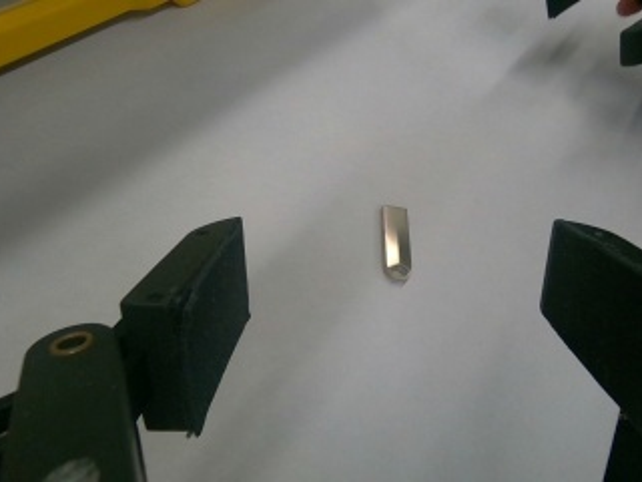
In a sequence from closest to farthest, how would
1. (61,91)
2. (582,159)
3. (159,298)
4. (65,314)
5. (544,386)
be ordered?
(159,298) < (65,314) < (544,386) < (61,91) < (582,159)

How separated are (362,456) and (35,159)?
0.176 metres

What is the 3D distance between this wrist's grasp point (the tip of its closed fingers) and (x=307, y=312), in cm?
7.7

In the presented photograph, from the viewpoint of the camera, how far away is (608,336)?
0.080 metres

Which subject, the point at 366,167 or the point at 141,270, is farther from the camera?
the point at 366,167

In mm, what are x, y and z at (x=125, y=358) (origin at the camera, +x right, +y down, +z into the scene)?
(-30, 18, 69)

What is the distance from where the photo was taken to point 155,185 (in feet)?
0.634

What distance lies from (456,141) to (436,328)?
0.118m

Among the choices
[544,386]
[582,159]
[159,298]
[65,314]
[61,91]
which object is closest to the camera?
[159,298]

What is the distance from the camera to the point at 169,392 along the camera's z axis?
7.3cm

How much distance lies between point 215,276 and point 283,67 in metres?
0.196

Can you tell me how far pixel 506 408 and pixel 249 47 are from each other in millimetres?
228

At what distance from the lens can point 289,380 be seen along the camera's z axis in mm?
165

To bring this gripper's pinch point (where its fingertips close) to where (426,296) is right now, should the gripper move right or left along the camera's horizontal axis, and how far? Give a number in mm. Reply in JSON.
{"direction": "right", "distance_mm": 30}

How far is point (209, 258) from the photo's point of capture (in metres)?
0.083

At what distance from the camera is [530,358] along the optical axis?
0.190 metres

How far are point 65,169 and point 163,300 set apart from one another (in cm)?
14.8

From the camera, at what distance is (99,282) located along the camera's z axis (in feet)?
0.550

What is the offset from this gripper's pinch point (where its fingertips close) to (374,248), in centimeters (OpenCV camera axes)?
(0.7, 0.1, 9.1)

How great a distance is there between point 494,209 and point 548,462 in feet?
0.402

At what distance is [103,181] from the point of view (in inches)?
7.43

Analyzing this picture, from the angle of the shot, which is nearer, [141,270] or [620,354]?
[620,354]

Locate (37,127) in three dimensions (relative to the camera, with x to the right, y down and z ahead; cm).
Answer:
(-12.2, -4.9, 19.5)

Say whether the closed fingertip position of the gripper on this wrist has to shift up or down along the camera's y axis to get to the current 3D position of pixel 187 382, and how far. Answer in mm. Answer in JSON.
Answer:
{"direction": "down", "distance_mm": 21}

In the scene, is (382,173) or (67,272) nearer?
(67,272)

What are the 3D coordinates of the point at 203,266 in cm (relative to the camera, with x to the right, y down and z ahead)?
(-2.1, 0.5, 8.0)

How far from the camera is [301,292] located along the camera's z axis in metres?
0.183
